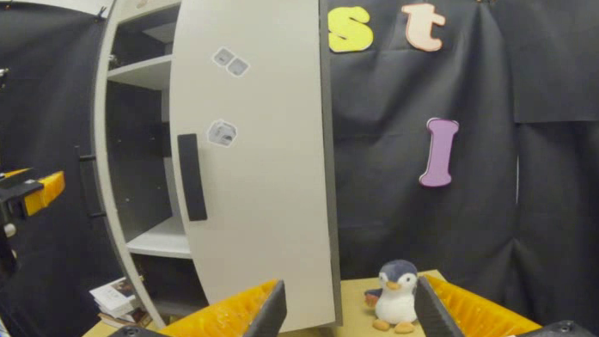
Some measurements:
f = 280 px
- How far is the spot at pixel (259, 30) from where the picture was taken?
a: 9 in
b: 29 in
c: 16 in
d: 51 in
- c
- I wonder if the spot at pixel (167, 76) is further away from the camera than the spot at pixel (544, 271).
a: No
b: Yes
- a
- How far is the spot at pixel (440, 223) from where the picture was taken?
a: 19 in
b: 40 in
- b
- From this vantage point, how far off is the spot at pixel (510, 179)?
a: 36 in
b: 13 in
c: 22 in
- a
